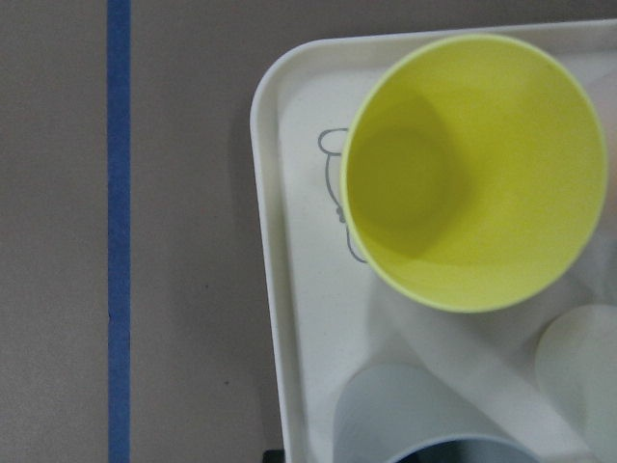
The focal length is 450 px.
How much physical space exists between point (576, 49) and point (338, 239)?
14.0 centimetres

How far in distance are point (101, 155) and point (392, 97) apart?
0.128 metres

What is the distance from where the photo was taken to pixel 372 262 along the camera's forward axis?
0.416 ft

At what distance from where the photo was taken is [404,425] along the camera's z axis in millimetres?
151

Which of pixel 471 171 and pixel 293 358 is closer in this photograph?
pixel 471 171

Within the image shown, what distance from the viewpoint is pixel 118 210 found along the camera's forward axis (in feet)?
0.661

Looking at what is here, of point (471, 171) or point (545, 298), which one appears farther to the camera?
point (545, 298)

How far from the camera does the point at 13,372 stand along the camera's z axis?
0.205 m

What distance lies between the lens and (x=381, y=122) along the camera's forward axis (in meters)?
0.194

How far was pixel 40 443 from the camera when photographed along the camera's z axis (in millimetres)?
210

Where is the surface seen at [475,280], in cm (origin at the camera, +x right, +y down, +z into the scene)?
(5.4, 1.5, 14.6)

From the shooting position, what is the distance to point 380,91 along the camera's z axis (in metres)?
0.133

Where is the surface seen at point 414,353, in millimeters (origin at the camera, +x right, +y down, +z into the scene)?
(51, 58, 217)

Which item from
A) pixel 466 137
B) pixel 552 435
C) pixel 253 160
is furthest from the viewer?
pixel 552 435

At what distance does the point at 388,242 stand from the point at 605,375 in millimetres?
95

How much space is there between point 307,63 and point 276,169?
0.048 metres

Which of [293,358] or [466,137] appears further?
[293,358]

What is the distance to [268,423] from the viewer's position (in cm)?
21.7

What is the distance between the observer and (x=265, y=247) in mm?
198

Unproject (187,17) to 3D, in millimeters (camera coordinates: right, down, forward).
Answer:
(-53, -94, 195)

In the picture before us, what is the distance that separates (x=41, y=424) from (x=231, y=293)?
0.109 metres

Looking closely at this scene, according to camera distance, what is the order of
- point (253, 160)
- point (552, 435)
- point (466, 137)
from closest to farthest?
point (466, 137) → point (253, 160) → point (552, 435)

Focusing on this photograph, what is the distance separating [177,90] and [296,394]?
0.492 feet
